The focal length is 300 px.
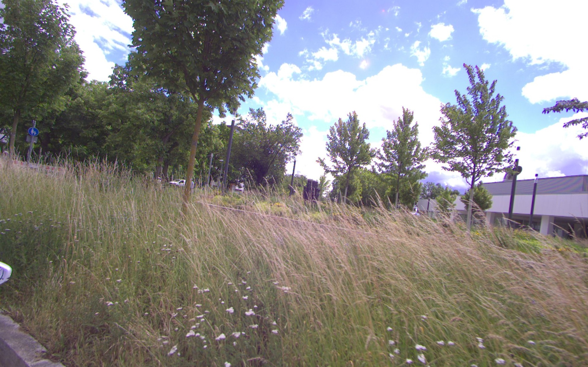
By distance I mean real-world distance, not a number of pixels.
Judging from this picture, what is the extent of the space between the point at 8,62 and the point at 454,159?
634 inches

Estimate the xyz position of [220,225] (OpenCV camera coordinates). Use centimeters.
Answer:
(-106, 46, 429)

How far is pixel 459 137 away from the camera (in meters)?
11.9

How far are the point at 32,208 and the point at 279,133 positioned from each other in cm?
2979

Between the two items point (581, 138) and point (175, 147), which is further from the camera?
point (175, 147)

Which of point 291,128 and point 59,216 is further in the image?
point 291,128

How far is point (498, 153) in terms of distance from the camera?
1160 cm

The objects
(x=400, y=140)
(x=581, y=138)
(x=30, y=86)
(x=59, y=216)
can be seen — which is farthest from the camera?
(x=400, y=140)

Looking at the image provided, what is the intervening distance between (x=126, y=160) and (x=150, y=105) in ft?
34.1

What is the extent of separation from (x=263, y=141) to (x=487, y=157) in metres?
25.2

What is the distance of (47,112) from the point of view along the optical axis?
34.4ft

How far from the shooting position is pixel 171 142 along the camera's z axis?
71.4 feet

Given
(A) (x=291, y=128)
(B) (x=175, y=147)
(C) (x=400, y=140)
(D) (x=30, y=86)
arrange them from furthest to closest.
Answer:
(A) (x=291, y=128), (B) (x=175, y=147), (C) (x=400, y=140), (D) (x=30, y=86)

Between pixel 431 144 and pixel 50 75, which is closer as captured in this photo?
pixel 50 75

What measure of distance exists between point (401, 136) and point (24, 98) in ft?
55.7

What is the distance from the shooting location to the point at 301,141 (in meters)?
33.7

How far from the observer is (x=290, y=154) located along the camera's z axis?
113 feet

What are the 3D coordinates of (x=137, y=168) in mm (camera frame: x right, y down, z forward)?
(-16054, -2224, 30651)

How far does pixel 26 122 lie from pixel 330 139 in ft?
79.8

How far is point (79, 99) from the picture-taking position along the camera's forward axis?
24.9 m

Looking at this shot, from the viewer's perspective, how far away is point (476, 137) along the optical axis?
11.2 meters

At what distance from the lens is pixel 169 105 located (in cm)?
2037

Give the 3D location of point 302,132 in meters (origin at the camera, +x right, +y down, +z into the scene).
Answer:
(0.77, -6.48, 34.44)
